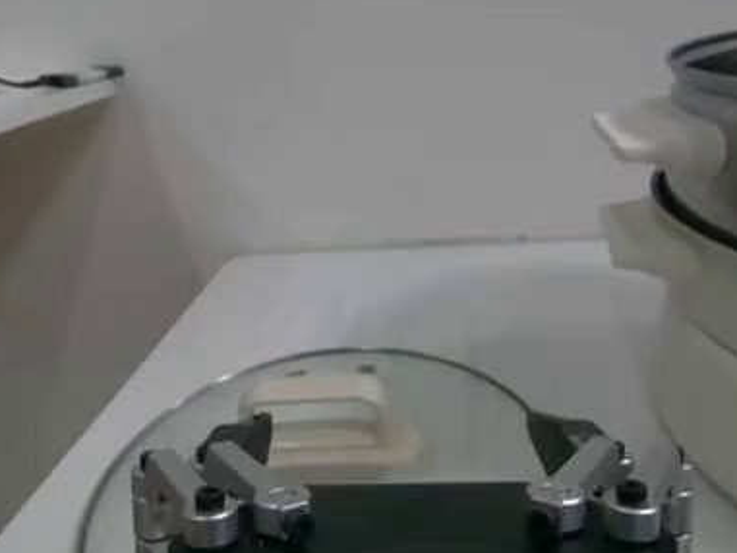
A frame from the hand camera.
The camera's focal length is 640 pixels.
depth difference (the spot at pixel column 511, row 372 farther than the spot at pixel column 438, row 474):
9.3cm
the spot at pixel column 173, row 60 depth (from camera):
66.0cm
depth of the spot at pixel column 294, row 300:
61.4cm
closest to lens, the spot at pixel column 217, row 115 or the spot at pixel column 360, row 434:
the spot at pixel column 360, row 434
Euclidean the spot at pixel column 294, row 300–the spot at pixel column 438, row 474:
27.9cm
